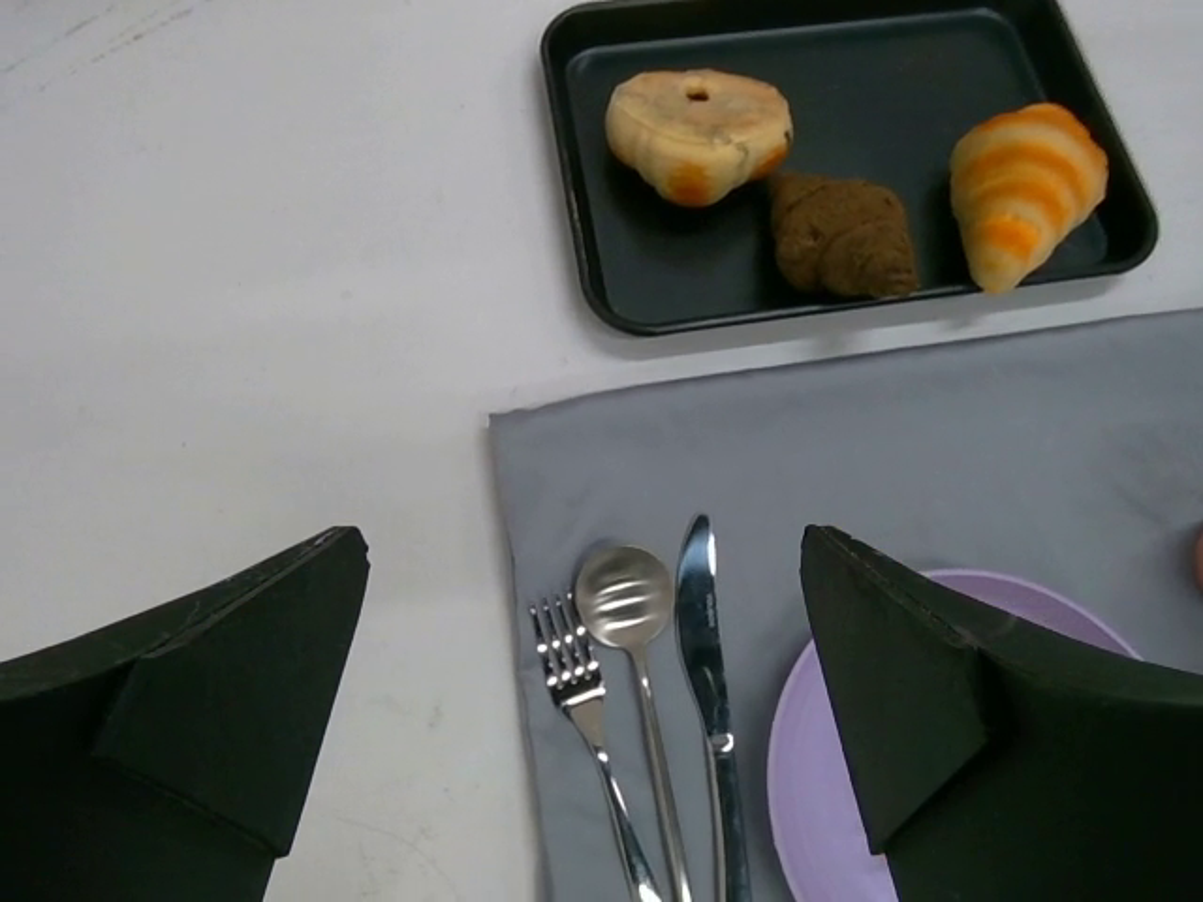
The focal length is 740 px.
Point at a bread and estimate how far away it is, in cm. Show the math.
Position in the image: (703, 132)
Endpoints: (608, 138), (792, 138)
Size in the image = 792 - 608 = 184 px
Actual size: about 10.5 cm
Depth = focal length * actual size / size in the image = 740 * 10.5 / 184 = 42.2 cm
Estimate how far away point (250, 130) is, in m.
0.453
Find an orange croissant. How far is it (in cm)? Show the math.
Position in the image: (1029, 170)
Endpoints: (963, 240), (1080, 123)
Size in the image = sqrt((1080 - 963)^2 + (240 - 123)^2) = 165 px
Actual size: about 9.0 cm
Depth = focal length * actual size / size in the image = 740 * 9.0 / 165 = 40.4 cm
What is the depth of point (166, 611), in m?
0.101
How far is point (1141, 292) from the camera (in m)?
0.433
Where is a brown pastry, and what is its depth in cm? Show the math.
Position in the image: (841, 233)
Endpoints: (774, 232), (911, 239)
Size in the image = sqrt((911 - 774)^2 + (239 - 232)^2) = 137 px
Actual size: about 7.0 cm
Depth = focal length * actual size / size in the image = 740 * 7.0 / 137 = 37.8 cm
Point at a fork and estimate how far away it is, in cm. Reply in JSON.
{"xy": [561, 639], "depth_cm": 35.5}
